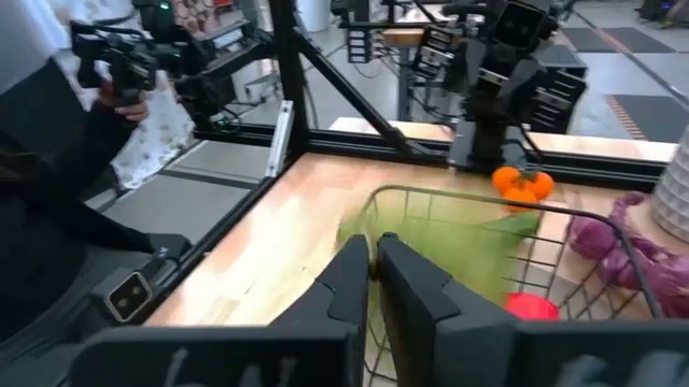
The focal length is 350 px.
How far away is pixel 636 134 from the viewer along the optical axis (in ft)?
7.899

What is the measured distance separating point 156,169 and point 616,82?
4064mm

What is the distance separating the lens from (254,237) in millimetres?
514

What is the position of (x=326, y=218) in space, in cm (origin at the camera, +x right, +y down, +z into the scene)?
(-2.5, 3.9, 53.8)

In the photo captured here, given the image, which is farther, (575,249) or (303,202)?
(303,202)

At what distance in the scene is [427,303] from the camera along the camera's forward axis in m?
0.065

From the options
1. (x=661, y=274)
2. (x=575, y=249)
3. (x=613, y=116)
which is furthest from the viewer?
(x=613, y=116)

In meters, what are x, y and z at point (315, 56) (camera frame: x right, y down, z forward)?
(-0.047, -0.238, 0.605)

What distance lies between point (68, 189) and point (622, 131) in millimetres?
3141

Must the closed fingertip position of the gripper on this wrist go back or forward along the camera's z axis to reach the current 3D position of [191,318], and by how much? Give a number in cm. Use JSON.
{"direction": "forward", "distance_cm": 29.2}

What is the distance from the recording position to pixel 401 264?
0.272 feet

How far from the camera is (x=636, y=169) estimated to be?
56.1 centimetres

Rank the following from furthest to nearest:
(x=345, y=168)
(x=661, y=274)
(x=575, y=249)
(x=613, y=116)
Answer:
(x=613, y=116) > (x=345, y=168) > (x=575, y=249) > (x=661, y=274)

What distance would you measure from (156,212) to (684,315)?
2.236 metres

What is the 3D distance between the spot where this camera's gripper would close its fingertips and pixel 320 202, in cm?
46.8

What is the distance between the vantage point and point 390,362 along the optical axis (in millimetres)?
336

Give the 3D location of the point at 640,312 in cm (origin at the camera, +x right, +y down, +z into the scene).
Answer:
(31.4, 12.6, 36.5)

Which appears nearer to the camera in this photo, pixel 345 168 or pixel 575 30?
pixel 345 168

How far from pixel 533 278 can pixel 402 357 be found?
1.292ft

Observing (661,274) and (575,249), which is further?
(575,249)

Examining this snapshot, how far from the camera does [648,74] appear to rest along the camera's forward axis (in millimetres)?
3326

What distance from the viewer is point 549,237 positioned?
471 millimetres

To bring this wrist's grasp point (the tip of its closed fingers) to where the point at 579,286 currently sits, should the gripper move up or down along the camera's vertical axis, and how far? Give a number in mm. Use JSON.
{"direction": "down", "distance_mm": 85}

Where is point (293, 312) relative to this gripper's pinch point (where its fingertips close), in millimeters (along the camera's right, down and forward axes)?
(-19, 3, -48)

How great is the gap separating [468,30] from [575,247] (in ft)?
0.927

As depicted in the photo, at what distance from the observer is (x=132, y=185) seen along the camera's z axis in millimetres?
2351

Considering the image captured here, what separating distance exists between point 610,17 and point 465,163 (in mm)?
6520
